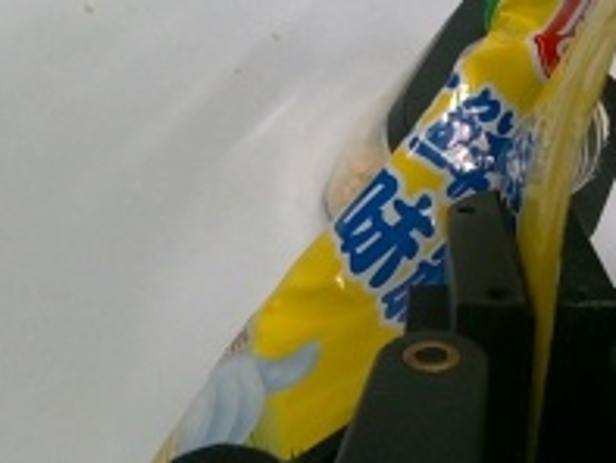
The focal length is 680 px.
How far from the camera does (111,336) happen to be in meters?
0.236

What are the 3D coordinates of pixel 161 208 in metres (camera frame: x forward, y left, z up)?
(0.252, 0.050, 0.008)

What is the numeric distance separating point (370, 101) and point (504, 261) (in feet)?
0.687

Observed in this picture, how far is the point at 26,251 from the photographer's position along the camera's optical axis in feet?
0.774

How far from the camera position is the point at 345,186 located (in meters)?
0.271

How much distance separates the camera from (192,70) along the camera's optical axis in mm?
269

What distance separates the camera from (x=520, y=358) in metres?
0.078

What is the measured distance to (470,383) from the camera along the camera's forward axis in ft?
0.221

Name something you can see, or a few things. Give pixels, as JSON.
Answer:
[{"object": "packet", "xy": [464, 148]}]

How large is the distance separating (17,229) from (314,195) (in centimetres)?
10.0

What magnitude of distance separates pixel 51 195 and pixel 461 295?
0.192 meters

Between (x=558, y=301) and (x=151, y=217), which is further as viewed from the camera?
(x=151, y=217)

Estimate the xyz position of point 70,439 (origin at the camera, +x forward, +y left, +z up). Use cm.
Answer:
(22.4, 7.1, -6.4)

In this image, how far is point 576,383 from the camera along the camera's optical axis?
77 millimetres

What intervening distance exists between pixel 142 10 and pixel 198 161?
0.061m

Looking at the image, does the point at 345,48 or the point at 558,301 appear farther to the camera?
the point at 345,48

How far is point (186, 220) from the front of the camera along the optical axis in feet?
0.831

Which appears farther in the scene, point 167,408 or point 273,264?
point 273,264
